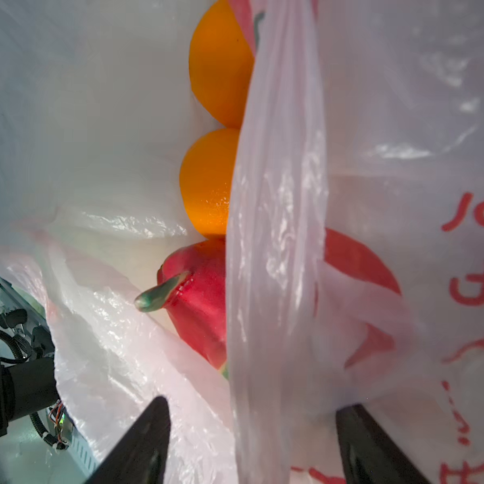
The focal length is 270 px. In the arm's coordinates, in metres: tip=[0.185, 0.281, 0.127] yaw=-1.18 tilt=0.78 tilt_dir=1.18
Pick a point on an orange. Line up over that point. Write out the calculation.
Orange: pixel (219, 53)
Where the gripper would land: (245, 409)
Error right in the picture ~ -0.048 m
Error up in the picture ~ 0.169 m
Picture right, in the arm's axes = (cos(yaw), sin(yaw)) = (cos(-1.18), sin(-1.18)) = (0.381, -0.925)
Picture up, in the arm's axes = (-sin(yaw), cos(yaw)) = (0.925, 0.381)
Move = error right * picture right + error up * picture up = -0.048 * (0.381, -0.925) + 0.169 * (0.925, 0.381) = (0.138, 0.109) m
New position = tip + move = (0.185, 0.281) + (0.138, 0.109) = (0.323, 0.390) m
Distance to move = sqrt(0.138**2 + 0.109**2) = 0.176 m
Lined up to begin with (within 0.02 m)? 0.176 >= 0.02, so no
